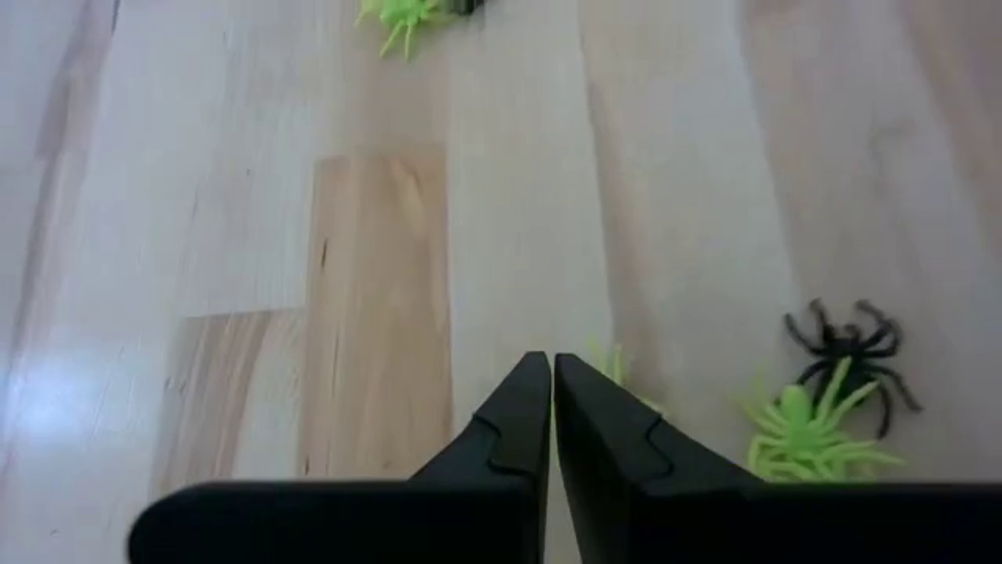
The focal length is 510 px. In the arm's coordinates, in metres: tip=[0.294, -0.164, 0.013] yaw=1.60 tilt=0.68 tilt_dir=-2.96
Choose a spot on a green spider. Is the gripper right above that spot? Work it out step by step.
Green spider: at (814, 423)
Where the gripper would land: (555, 387)
Gap right in the image: about 0.058 m
Gap up in the image: about -0.010 m
Image right, in the arm's axes = (cos(yaw), sin(yaw)) = (cos(1.60), sin(1.60)) = (-0.029, 1.000)
Image up, in the arm's axes = (-sin(yaw), cos(yaw)) = (-1.000, -0.029)
Move = gap right * image right + gap up * image up = 0.058 * (-0.029, 1.000) + (-0.010) * (-1.000, -0.029) = (0.008, 0.058) m
Goal = tip + move = (0.294, -0.164) + (0.008, 0.058) = (0.302, -0.106) m
Length of the move = sqrt(0.008^2 + 0.058^2) = 0.059 m
Lined up (within 0.02 m)? 0.059 >= 0.02, so no
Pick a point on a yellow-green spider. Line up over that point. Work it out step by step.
Yellow-green spider: at (616, 364)
Where the gripper would land: (555, 387)
Gap right in the image: about 0.015 m
Gap up in the image: about 0.006 m
Image right, in the arm's axes = (cos(yaw), sin(yaw)) = (cos(1.60), sin(1.60)) = (-0.029, 1.000)
Image up, in the arm's axes = (-sin(yaw), cos(yaw)) = (-1.000, -0.029)
Move = gap right * image right + gap up * image up = 0.015 * (-0.029, 1.000) + 0.006 * (-1.000, -0.029) = (-0.006, 0.015) m
Goal = tip + move = (0.294, -0.164) + (-0.006, 0.015) = (0.288, -0.149) m
Length of the move = sqrt((-0.006)^2 + 0.015^2) = 0.016 m
Lined up before the move (within 0.02 m)? 0.016 < 0.02, so yes
